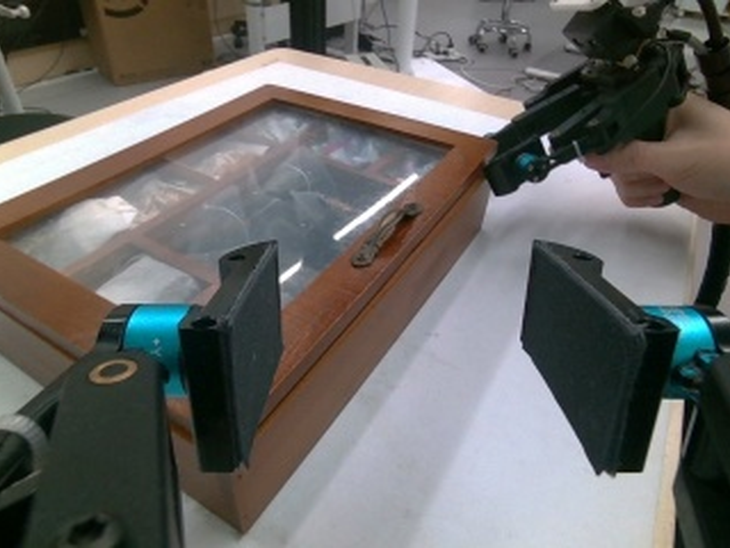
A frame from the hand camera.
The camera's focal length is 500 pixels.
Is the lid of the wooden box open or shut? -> The lid of the wooden box is shut.
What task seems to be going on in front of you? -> Handling a glass-topped wooden box
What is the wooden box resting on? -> A white table
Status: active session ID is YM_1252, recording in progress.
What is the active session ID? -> The active session ID is YM_1252.
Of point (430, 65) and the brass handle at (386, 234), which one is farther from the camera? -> Point (430, 65) is further away.
